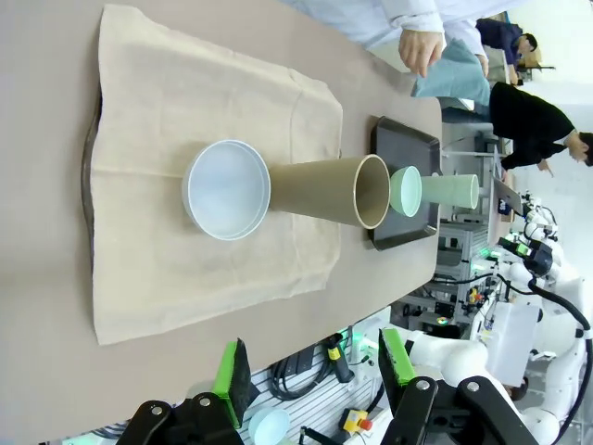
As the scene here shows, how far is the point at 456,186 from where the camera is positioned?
0.701 m

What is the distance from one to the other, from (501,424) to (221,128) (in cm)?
43.0

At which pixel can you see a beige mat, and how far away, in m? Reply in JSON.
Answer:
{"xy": [185, 92], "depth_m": 0.367}

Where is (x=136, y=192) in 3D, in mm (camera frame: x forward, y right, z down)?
(343, -171, -41)

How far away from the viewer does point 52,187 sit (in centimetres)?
27.5

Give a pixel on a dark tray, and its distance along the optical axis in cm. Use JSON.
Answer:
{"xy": [88, 168], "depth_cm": 30.1}

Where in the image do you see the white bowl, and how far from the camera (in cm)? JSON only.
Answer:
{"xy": [226, 191], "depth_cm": 42.3}

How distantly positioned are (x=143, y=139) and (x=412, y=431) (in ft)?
1.184

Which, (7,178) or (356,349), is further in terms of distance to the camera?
(356,349)

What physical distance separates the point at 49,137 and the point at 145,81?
0.398 feet

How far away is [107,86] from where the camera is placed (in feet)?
0.939

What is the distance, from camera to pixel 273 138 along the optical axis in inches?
19.88

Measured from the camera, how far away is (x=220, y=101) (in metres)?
0.416

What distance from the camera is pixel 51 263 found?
27.8cm

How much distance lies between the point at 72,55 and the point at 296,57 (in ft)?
1.313

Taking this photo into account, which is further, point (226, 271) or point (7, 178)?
point (226, 271)

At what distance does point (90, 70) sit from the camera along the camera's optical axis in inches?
11.14

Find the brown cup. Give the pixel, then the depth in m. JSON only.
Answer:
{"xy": [325, 191], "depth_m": 0.382}

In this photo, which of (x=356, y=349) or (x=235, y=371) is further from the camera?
(x=356, y=349)

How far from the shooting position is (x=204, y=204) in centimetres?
39.5

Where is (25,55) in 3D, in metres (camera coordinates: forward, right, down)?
(0.220, -0.260, -0.170)
